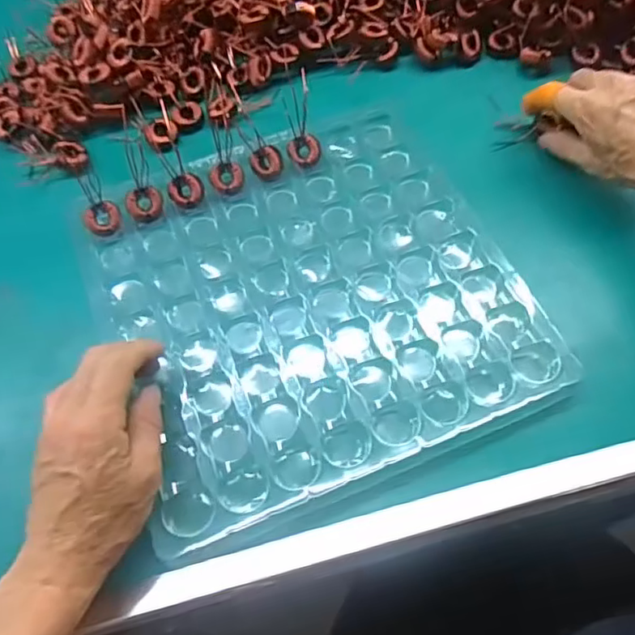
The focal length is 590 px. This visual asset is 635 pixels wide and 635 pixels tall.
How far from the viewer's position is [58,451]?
32.0cm

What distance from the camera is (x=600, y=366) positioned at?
0.498 meters

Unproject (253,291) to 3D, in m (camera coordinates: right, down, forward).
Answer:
(-0.048, -0.019, 0.436)

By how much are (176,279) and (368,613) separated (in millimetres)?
359

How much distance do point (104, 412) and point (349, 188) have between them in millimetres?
262

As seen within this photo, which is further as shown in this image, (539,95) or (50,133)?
(50,133)

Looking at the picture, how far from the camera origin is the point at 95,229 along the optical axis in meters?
0.453

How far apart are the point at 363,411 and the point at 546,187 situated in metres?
0.266

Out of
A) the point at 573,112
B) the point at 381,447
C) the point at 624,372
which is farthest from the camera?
the point at 624,372

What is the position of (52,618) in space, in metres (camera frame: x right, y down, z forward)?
(-0.133, 0.151, 0.297)

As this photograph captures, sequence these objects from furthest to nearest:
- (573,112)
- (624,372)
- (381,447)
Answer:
(624,372) > (573,112) > (381,447)

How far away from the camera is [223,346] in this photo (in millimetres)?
407

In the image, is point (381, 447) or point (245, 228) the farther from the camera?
point (245, 228)

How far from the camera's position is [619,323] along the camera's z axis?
0.493m

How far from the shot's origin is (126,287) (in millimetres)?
447

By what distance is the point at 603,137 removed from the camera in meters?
0.413

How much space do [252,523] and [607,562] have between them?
355 millimetres

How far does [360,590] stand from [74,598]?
0.322 m

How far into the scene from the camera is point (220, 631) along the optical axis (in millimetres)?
955

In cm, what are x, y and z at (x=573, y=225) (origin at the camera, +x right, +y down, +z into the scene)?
(21.7, -7.8, 49.3)

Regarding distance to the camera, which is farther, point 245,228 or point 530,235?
point 530,235

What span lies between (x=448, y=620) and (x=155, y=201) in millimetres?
461

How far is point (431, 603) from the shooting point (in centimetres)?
55.8
